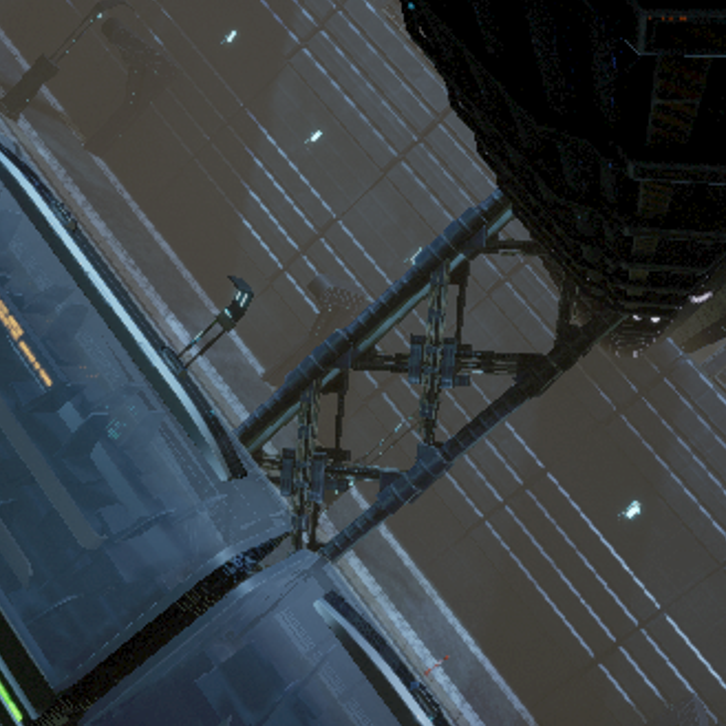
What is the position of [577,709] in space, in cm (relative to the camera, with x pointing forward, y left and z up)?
(2331, -743, -1194)

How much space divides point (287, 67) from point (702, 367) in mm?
18975

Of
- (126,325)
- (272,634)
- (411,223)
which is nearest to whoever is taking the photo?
(126,325)

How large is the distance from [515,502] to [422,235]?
10.2 metres

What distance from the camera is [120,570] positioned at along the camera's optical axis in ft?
30.7

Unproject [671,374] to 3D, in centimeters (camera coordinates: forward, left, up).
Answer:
(2243, -1032, -37)

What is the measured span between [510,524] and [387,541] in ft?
14.5

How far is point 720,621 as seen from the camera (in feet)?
71.6

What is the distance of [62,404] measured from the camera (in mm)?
10152

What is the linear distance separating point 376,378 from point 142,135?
14067 millimetres

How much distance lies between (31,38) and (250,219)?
13254 millimetres

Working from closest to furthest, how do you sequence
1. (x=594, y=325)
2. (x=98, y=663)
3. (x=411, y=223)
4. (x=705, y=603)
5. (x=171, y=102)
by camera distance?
(x=98, y=663), (x=594, y=325), (x=705, y=603), (x=411, y=223), (x=171, y=102)

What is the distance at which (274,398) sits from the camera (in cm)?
1245

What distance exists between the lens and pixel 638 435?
2275 cm

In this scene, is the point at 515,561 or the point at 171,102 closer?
the point at 515,561

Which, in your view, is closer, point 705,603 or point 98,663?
point 98,663

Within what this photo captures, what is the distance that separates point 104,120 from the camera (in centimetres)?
3068

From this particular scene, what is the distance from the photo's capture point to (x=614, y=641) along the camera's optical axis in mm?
22791

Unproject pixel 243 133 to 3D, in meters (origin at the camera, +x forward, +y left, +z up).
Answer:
(28.22, 4.41, 8.82)

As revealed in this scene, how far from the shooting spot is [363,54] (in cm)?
2661

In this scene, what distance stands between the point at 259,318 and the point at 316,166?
619 centimetres

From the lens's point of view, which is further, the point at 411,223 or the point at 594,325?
the point at 411,223

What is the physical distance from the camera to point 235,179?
92.8 ft
